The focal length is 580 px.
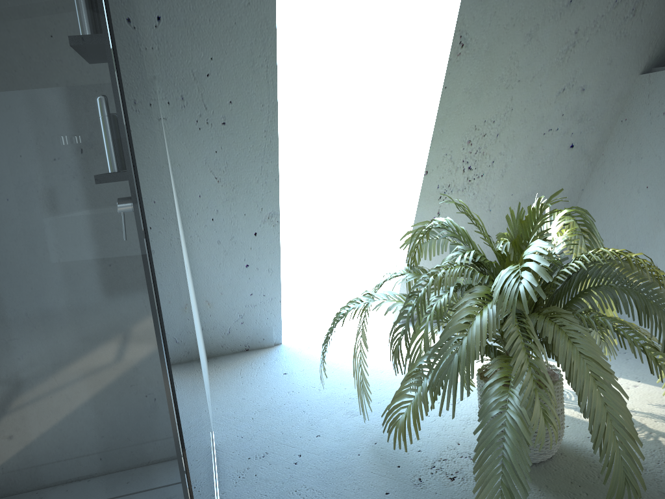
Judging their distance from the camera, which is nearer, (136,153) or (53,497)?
(53,497)

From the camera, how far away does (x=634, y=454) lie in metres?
1.45

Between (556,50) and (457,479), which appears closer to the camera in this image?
(457,479)

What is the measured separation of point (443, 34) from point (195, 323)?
147 centimetres

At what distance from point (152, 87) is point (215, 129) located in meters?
0.46

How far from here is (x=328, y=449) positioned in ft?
6.87

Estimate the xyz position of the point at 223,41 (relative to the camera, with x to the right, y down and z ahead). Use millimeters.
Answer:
(-364, -693, 1925)

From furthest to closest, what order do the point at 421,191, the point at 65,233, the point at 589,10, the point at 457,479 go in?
the point at 421,191, the point at 589,10, the point at 457,479, the point at 65,233

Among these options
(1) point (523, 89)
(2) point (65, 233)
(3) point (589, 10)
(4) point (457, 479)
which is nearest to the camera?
(2) point (65, 233)

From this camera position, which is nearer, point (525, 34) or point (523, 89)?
point (525, 34)

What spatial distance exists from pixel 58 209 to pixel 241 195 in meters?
1.68

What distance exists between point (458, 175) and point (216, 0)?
135 cm

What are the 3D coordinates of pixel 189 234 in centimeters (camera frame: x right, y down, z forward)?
(-62, -6, 250)

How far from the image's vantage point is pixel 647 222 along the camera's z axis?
259 centimetres

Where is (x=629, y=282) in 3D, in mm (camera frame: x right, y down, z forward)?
(872, 98, 1691)

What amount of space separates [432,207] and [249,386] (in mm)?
1222

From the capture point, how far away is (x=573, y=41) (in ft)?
7.52

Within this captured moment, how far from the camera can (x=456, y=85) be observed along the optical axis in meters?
2.30

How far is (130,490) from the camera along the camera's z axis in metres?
0.84

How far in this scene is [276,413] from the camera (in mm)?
2420

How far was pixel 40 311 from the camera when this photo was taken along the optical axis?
2.41 feet

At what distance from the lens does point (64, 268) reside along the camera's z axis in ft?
2.48

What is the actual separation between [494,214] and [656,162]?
755 mm
